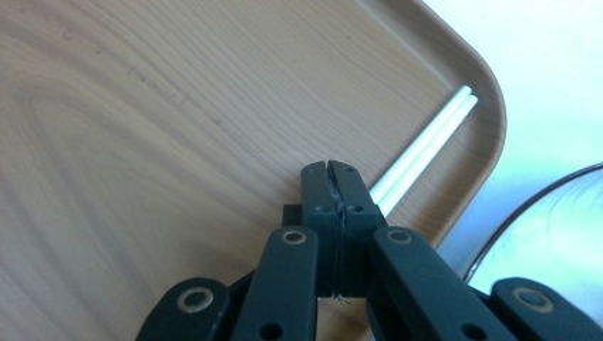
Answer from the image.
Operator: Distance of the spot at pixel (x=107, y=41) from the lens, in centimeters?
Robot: 10.9
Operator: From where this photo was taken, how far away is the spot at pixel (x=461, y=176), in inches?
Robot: 4.7
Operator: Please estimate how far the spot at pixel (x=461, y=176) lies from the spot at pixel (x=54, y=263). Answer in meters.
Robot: 0.144
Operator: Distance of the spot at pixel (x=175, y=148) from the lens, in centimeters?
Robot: 10.8
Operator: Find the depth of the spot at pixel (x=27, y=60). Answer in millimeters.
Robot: 105
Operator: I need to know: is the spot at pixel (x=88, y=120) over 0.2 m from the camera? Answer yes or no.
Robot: no
